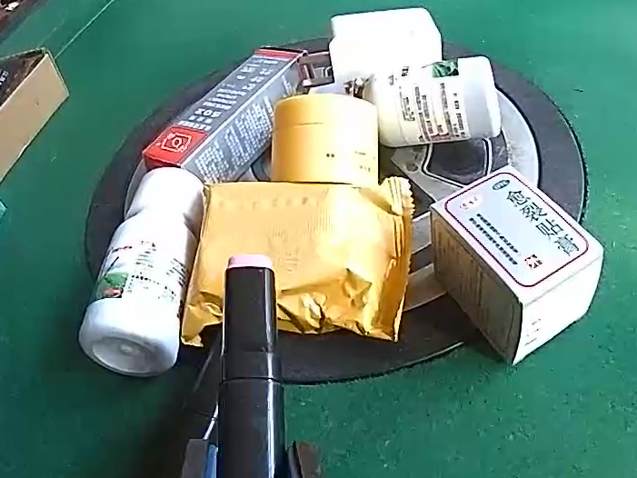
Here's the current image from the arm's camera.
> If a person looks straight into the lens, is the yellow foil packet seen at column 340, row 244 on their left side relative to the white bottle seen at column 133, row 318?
yes
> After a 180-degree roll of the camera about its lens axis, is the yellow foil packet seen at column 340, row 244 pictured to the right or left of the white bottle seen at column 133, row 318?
left
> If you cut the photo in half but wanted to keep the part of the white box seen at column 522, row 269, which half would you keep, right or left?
right
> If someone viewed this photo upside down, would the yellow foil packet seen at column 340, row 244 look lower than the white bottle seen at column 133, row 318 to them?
yes
